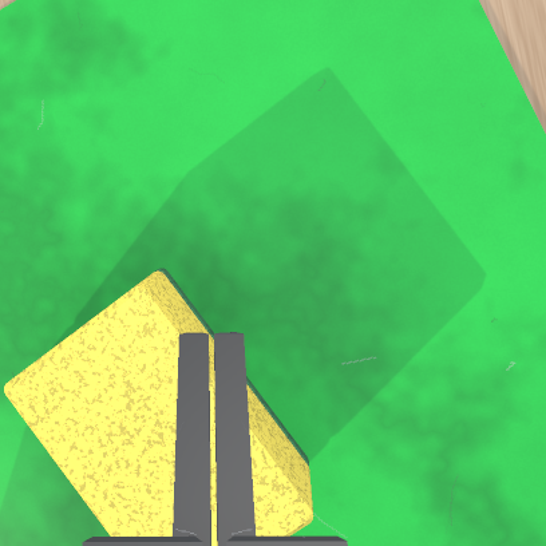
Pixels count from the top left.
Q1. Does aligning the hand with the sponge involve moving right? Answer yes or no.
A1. No.

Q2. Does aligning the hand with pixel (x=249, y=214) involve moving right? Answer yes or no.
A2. Yes.

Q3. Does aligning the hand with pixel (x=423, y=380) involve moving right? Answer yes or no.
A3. Yes.

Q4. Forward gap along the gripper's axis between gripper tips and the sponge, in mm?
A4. 33 mm.

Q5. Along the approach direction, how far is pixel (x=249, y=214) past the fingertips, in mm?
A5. 100 mm.

